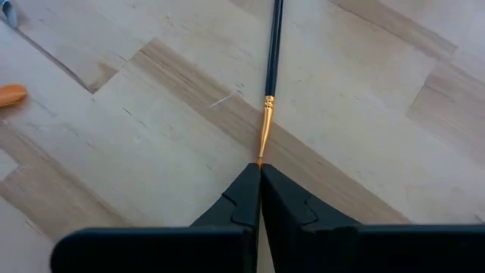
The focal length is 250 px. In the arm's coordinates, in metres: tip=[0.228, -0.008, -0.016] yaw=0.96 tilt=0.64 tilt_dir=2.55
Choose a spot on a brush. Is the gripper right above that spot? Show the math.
Brush: at (270, 68)
Where the gripper would land: (264, 177)
Gap right in the image: about 0.005 m
Gap up in the image: about 0.055 m
Image right, in the arm's axes = (cos(yaw), sin(yaw)) = (cos(0.96), sin(0.96)) = (0.574, 0.819)
Image up, in the arm's axes = (-sin(yaw), cos(yaw)) = (-0.819, 0.574)
Move = gap right * image right + gap up * image up = 0.005 * (0.574, 0.819) + 0.055 * (-0.819, 0.574) = (-0.042, 0.036) m
New position = tip + move = (0.228, -0.008) + (-0.042, 0.036) = (0.186, 0.028) m
Length of the move = sqrt((-0.042)^2 + 0.036^2) = 0.055 m
Lined up (within 0.02 m)? 0.055 >= 0.02, so no
